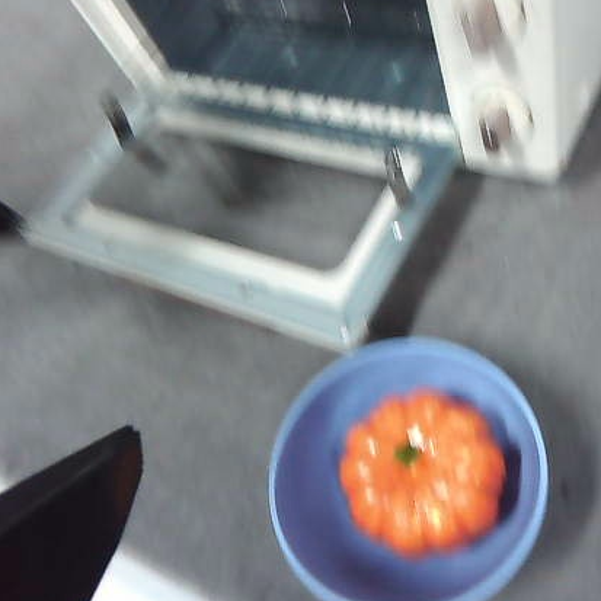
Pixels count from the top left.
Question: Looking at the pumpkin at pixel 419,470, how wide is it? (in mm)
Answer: around 78 millimetres

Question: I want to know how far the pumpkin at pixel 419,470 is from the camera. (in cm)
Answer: around 31.1 centimetres

